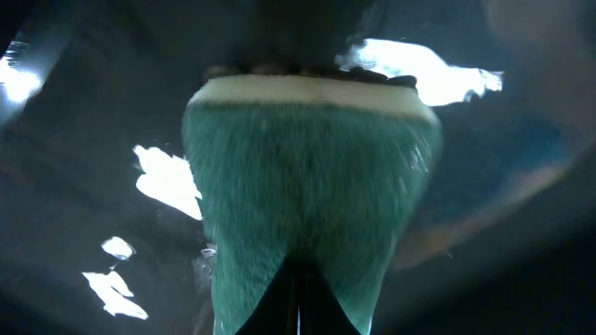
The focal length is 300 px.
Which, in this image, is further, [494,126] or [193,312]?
[193,312]

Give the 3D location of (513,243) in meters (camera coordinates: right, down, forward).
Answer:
(0.083, 0.029, 0.115)

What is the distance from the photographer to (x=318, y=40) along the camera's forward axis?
0.280ft

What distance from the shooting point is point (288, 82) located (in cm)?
8.6

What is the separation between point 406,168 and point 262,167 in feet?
0.131

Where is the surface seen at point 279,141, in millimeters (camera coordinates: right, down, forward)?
(-5, -7, 77)

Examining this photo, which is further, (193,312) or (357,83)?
(193,312)

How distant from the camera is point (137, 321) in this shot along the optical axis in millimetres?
143

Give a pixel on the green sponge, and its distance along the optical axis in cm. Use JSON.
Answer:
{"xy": [307, 214], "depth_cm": 8.5}

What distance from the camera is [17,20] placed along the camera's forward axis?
3.27 inches

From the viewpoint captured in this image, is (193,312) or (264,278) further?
(193,312)

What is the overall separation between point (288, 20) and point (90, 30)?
0.057 m

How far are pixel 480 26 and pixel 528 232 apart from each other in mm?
79

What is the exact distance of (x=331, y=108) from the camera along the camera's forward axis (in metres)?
0.077

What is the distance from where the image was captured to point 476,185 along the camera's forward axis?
105mm

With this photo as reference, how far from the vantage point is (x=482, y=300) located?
4.88 inches

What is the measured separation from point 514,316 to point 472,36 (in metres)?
0.104

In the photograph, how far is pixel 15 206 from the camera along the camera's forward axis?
4.50 inches
